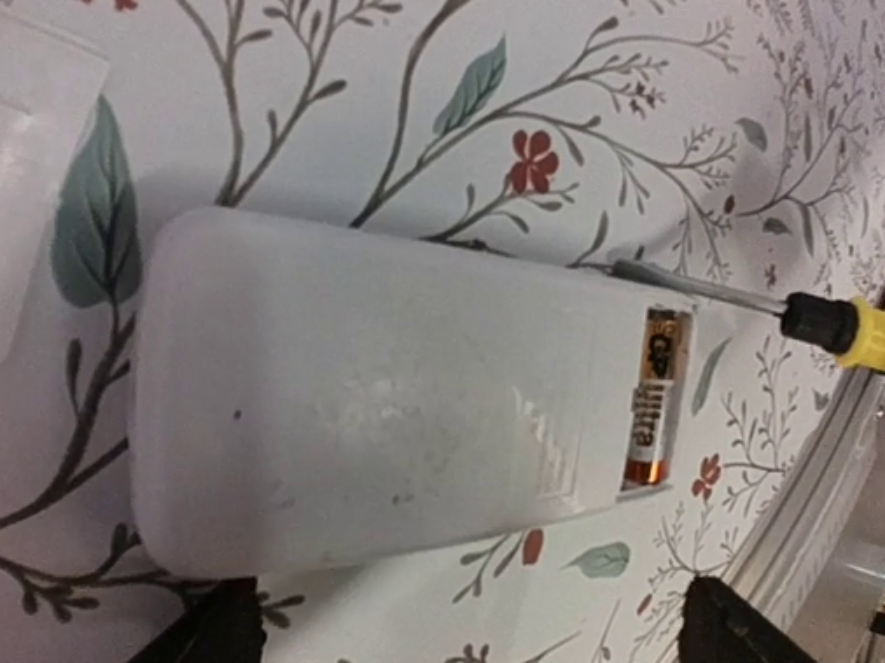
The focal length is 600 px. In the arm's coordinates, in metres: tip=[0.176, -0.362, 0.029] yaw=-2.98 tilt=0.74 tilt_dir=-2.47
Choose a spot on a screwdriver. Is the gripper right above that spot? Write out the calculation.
Screwdriver: pixel (864, 336)
Where the gripper would land: (392, 554)
Error right in the image ≈ 0.105 m
Error up in the image ≈ 0.041 m
Image right, in the arm's axes = (cos(yaw), sin(yaw)) = (cos(-2.98), sin(-2.98)) = (-0.987, -0.161)
Image up, in the arm's axes = (-sin(yaw), cos(yaw)) = (0.161, -0.987)
Move = error right × image right + error up × image up = 0.105 × (-0.987, -0.161) + 0.041 × (0.161, -0.987) = (-0.097, -0.057) m
Target = tip + move = (0.176, -0.362) + (-0.097, -0.057) = (0.079, -0.419) m
Length of the move = √((-0.097)² + (-0.057)²) = 0.113 m
Lined up (within 0.02 m)? 0.113 ≥ 0.02, so no
